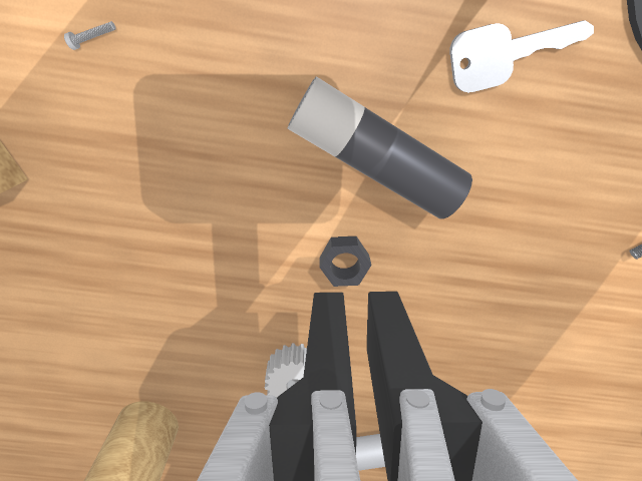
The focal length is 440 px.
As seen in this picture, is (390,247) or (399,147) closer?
(399,147)

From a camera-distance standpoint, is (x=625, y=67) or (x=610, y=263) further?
(x=610, y=263)

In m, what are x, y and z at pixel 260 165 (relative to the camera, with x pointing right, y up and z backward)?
(-0.025, 0.030, -0.180)

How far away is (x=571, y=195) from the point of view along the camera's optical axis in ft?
0.612

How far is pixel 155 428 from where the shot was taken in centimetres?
22.2

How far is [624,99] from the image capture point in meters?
0.170

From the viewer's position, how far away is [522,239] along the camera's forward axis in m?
0.195

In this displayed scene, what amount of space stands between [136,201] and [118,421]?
0.117 meters

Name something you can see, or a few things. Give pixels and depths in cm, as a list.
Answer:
- cylinder [136,445]: 20.9 cm
- key [502,50]: 16.0 cm
- nut [347,273]: 19.6 cm
- bolt [87,35]: 15.6 cm
- gear [285,369]: 20.7 cm
- battery [379,149]: 15.7 cm

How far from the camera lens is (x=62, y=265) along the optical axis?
199 millimetres

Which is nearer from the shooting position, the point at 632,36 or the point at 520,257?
the point at 632,36

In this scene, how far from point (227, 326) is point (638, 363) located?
208mm

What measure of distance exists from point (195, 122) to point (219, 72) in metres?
0.022

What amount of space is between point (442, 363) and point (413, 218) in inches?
3.21

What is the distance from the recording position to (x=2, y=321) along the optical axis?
0.211 meters

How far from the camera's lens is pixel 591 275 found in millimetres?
203

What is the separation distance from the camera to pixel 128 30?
6.28 inches

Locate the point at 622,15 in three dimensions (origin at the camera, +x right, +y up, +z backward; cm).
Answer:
(10.8, 8.1, -15.8)
